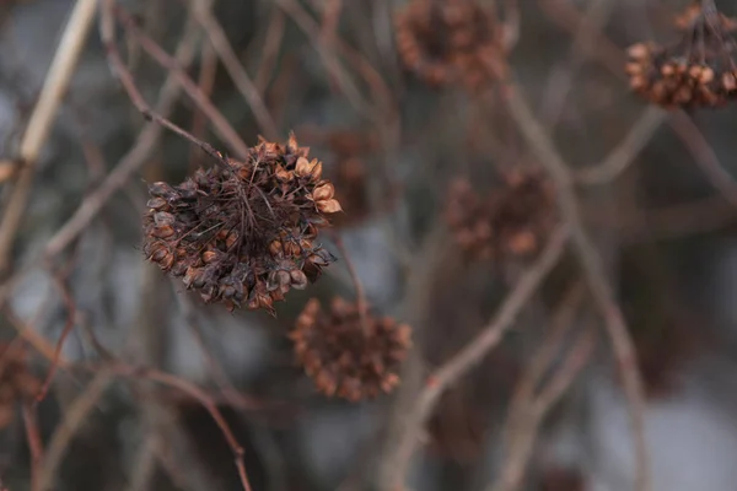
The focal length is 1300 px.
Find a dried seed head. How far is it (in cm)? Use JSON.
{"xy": [245, 226], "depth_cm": 32.0}
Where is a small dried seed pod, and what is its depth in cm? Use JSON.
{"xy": [349, 350], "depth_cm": 40.4}
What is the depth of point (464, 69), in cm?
50.7
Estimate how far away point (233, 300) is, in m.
0.32
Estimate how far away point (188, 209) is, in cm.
32.3
